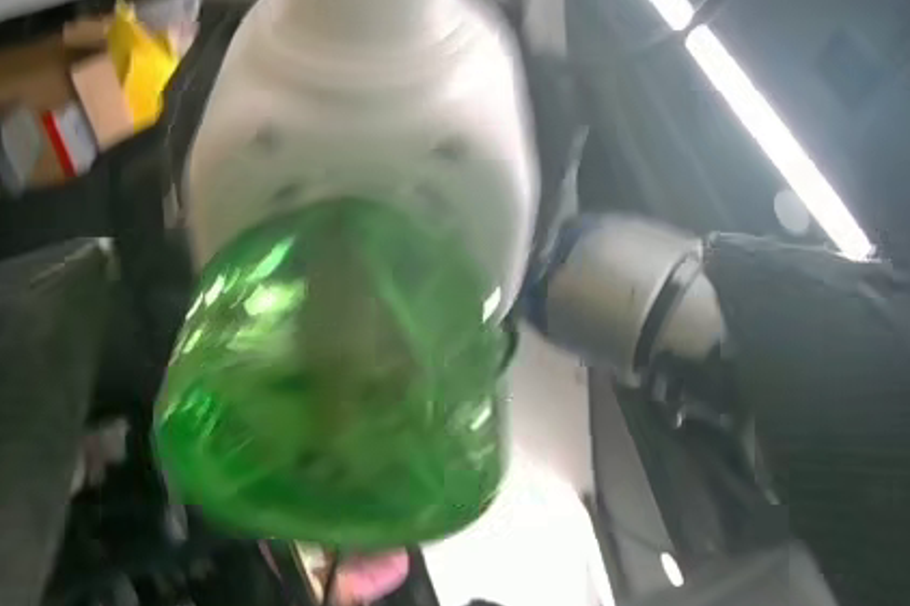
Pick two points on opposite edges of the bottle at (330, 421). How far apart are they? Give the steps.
Real span ≈ 3.8 cm
Edge pixels: (325, 545), (339, 200)
Span in the image = √((339 - 325)² + (545 - 200)²) = 345 px
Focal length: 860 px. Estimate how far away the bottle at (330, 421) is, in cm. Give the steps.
Distance = focal length · real span / span in the image = 860 · 3.8 / 345 = 9.5 cm
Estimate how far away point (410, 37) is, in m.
0.112
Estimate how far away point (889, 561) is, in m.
0.071
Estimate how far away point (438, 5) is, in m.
0.115
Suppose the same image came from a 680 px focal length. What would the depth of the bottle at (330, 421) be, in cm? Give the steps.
Distance = focal length · real span / span in the image = 680 · 3.8 / 345 = 7.5 cm
